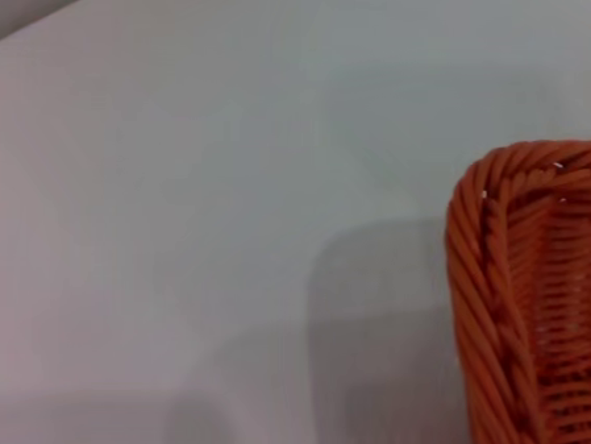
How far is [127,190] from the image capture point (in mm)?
346

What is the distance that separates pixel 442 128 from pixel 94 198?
0.159 m

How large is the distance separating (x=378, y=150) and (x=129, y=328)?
133mm

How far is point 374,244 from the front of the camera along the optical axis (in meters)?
0.339

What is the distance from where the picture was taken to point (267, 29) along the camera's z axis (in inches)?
15.45

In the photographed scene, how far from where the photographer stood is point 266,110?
0.369 metres

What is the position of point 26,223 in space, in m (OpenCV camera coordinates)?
(-0.109, 0.000, 0.336)

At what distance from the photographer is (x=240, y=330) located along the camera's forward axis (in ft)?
1.045

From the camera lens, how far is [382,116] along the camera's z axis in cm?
37.0

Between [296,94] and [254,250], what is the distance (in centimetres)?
8.4

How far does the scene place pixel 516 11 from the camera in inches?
15.98

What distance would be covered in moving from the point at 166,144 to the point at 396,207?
10.6cm

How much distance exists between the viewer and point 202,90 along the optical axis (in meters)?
0.373

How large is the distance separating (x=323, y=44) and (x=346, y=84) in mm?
27

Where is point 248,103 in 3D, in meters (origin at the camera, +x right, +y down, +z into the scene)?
(-0.022, -0.055, 0.370)

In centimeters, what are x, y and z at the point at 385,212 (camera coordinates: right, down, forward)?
(3.9, -0.4, 34.7)

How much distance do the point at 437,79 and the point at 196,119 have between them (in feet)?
0.383

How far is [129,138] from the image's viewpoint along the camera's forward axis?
0.358 metres
